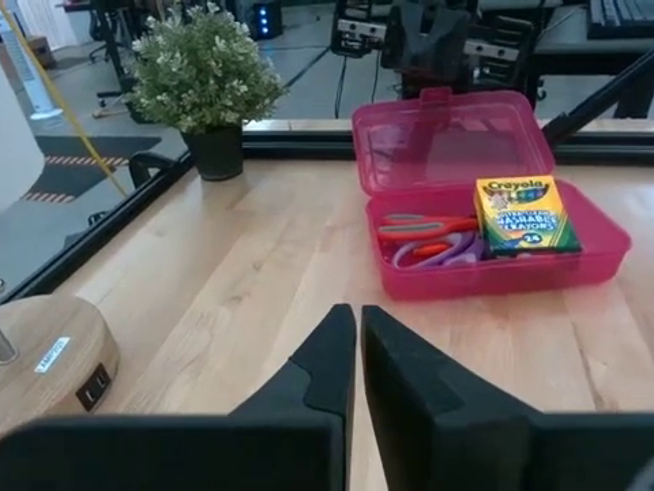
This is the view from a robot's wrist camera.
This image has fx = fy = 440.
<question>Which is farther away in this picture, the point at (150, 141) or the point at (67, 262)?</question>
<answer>point at (150, 141)</answer>
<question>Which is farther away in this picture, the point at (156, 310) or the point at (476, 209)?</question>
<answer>point at (476, 209)</answer>
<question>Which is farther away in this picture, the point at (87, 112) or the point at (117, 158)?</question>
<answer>point at (87, 112)</answer>
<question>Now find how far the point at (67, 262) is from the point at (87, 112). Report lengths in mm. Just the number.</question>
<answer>4104</answer>
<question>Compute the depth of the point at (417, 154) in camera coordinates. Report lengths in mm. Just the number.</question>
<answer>518</answer>
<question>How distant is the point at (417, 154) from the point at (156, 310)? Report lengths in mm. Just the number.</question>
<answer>332</answer>
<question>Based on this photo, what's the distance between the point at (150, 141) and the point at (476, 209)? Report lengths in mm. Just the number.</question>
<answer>3361</answer>
